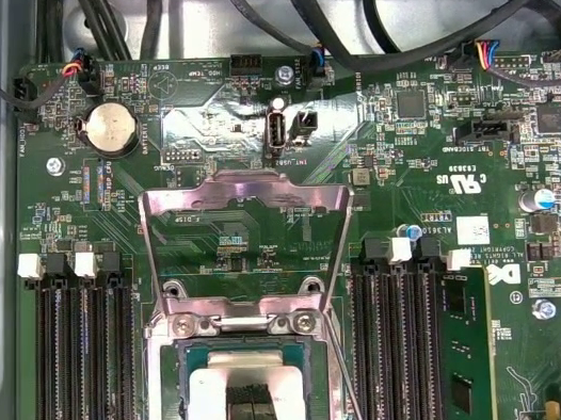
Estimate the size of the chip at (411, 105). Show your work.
Real span ≈ 1.1 cm
Endpoints: (397, 105), (425, 105)
Apparent span = 425 - 397 = 28 px
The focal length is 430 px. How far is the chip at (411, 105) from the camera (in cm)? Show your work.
Distance = focal length · real span / apparent span = 430 · 1.1 / 28 = 16.9 cm
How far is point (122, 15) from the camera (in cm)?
19.4
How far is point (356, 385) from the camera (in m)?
0.164
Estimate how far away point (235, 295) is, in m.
0.168
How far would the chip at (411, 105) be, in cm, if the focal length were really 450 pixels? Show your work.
Distance = focal length · real span / apparent span = 450 · 1.1 / 28 = 17.7 cm
